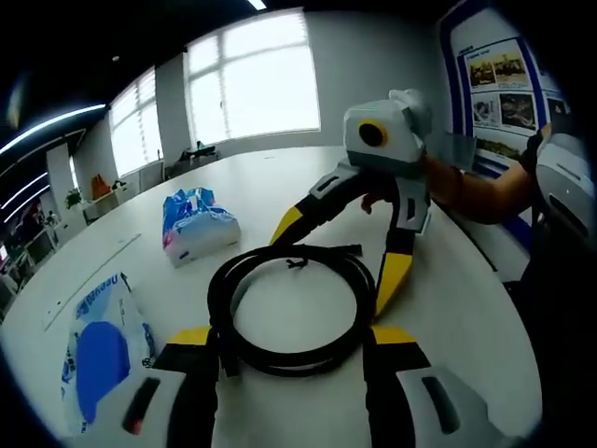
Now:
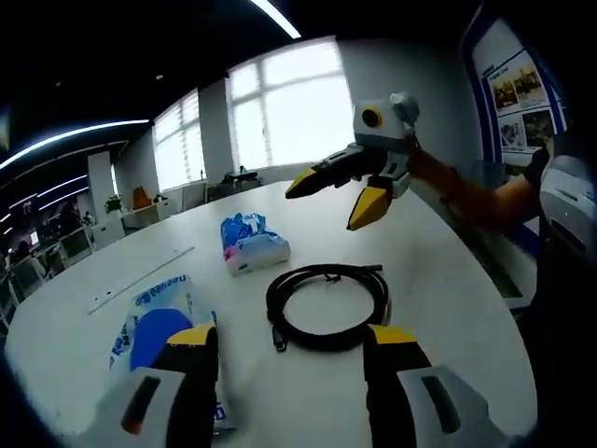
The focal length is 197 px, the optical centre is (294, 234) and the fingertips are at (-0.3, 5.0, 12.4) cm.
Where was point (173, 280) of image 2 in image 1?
[106, 283]
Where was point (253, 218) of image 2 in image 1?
[194, 194]
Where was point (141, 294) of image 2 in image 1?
[80, 303]
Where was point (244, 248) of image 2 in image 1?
[183, 232]
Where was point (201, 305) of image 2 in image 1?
[133, 315]
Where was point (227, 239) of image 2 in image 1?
[166, 222]
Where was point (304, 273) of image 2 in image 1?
[256, 257]
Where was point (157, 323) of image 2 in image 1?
[95, 340]
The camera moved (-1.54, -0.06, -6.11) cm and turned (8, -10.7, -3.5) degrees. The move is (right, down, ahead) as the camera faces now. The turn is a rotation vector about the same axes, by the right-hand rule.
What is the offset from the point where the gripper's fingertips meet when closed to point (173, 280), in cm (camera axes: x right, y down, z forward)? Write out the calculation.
In image 1: (106, 283)
Lens distortion: too large to triangulate
Estimated depth ≈ 22.1 cm
Right of the camera ≈ -16.2 cm
Down from the camera ≈ 6.1 cm
Offset = (right, down, depth) − fingertips = (-16.2, 6.1, 22.1) − (-0.3, 5.0, 12.4) = (-15.9, 1.1, 9.7) cm
Would closing now pinch that exact spot? no
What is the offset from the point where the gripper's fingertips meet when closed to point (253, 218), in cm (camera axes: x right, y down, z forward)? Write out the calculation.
In image 1: (194, 194)
Lens distortion: too large to triangulate
Estimated depth ≈ 32.8 cm
Right of the camera ≈ -7.0 cm
Down from the camera ≈ -2.7 cm
Offset = (right, down, depth) − fingertips = (-7.0, -2.7, 32.8) − (-0.3, 5.0, 12.4) = (-6.7, -7.7, 20.4) cm
Would closing now pinch that exact spot? no
